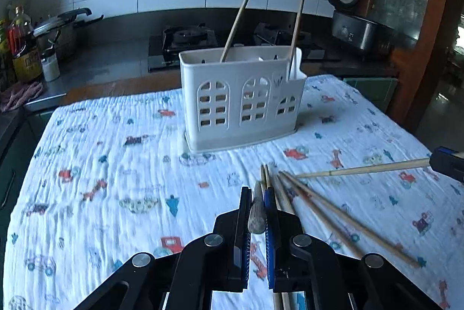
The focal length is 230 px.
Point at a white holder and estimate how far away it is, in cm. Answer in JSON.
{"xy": [242, 96], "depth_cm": 32.6}
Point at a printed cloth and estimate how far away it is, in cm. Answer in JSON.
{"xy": [104, 193], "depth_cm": 26.4}
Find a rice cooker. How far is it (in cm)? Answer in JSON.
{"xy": [350, 15], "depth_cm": 96.2}
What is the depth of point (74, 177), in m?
0.273
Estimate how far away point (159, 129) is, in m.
0.389
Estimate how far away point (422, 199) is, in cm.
31.3
